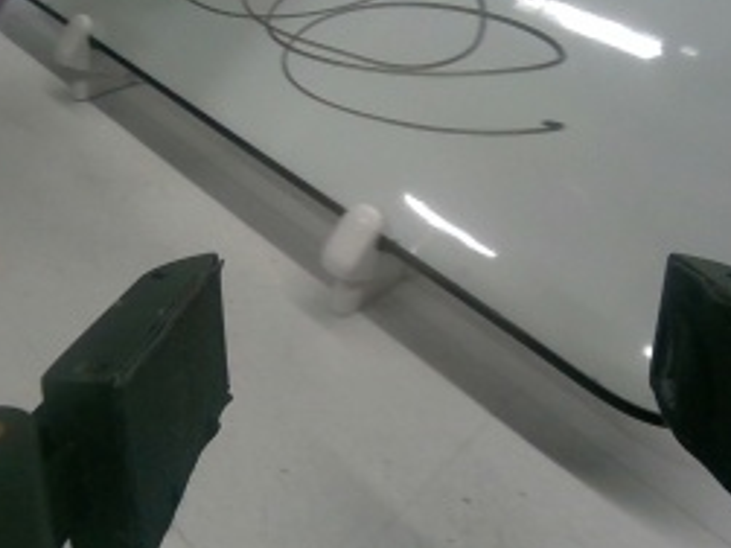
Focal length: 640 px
So how far away from us is the scribble near (380, 21) in this picture? Report lengths in cm.
19.3
Tell me whether the spot at (321, 339) is closer to the camera than the spot at (642, 27). True or false?
False
Need to know how much deeper the spot at (298, 109) is than the spot at (677, 144). Report lengths in cm.
5.7
What distance separates the spot at (371, 48) from the camera? Report lengths in cm.
19.3
